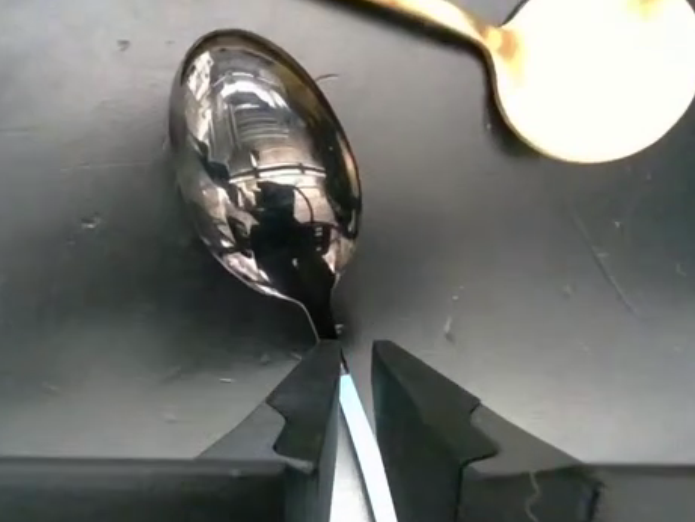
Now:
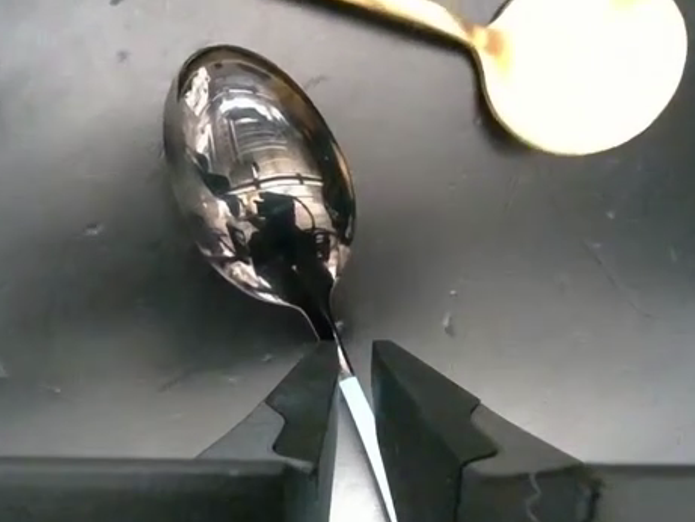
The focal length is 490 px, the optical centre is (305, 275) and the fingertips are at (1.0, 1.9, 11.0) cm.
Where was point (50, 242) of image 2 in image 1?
[44, 234]
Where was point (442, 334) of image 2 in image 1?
[443, 339]
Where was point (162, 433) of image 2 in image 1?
[158, 437]
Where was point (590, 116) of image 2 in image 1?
[602, 124]
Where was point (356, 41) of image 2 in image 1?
[367, 38]
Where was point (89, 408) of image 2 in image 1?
[84, 408]
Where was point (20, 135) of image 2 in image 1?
[15, 122]
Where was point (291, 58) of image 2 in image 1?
[301, 52]
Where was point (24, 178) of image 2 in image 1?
[19, 168]
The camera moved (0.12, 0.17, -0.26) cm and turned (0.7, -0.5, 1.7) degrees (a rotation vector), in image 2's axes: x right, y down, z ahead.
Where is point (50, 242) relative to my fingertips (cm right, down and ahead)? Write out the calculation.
Match in image 1: (44, 234)
Lens distortion: small
Corrected for the turn = (44, 234) rotated by (-0.7, 0.5, -1.7) degrees = (49, 248)
Shift in y = 248 - 242 = 6 px, too small to triangulate
Depth: about 10.0 cm
Right of the camera = (x - centre x) * depth / focal length = (50 - 305) * 10.0 / 490 = -5.2 cm
Down from the camera = (y - centre y) * depth / focal length = (242 - 275) * 10.0 / 490 = -0.7 cm
From the fingertips = (right, down, depth) - fingertips = (-5.2, -0.7, 10.0) - (1.0, 1.9, 11.0) = (-6.2, -2.6, -1.0) cm
Between the fingers? no
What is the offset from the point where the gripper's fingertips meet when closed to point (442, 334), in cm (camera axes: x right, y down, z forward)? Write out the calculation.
Match in image 1: (443, 339)
Lens distortion: small
Corrected for the turn = (443, 339) rotated by (-0.7, 0.5, -1.7) degrees = (450, 341)
Shift in x = 450 - 442 = 8 px, too small to triangulate
Depth: about 12.3 cm
Right of the camera = (x - centre x) * depth / focal length = (442 - 305) * 12.3 / 490 = 3.4 cm
Down from the camera = (y - centre y) * depth / focal length = (334 - 275) * 12.3 / 490 = 1.5 cm
From the fingertips = (right, down, depth) - fingertips = (3.4, 1.5, 12.3) - (1.0, 1.9, 11.0) = (2.4, -0.4, 1.3) cm
Between the fingers? maybe
